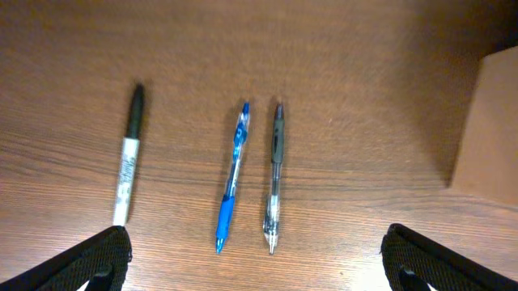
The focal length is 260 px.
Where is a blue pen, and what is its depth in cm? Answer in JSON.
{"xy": [244, 120], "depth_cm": 23.9}
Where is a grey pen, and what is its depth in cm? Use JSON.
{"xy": [272, 213], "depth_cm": 24.6}
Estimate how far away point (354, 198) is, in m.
0.256
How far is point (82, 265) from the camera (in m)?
0.071
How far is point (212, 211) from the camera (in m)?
0.253
